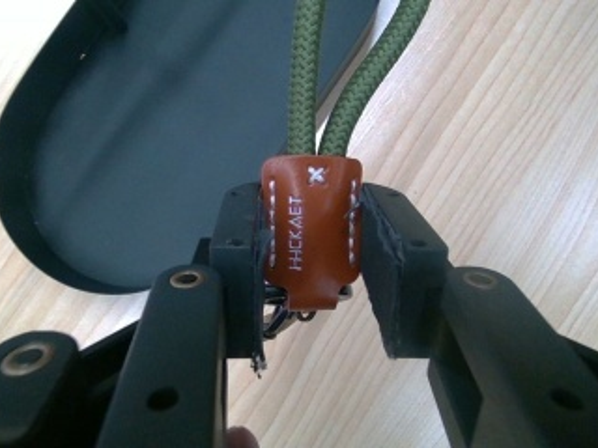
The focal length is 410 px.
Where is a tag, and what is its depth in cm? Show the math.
Location: (309, 182)
Opposite edges: (312, 155), (312, 308)
Size in the image = 308 - 155 = 153 px
Physical size ~ 3.5 cm
Depth = focal length * physical size / size in the image = 410 * 3.5 / 153 = 9.4 cm
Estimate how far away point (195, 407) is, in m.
0.050
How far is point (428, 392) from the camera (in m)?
0.243
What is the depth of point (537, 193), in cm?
24.4
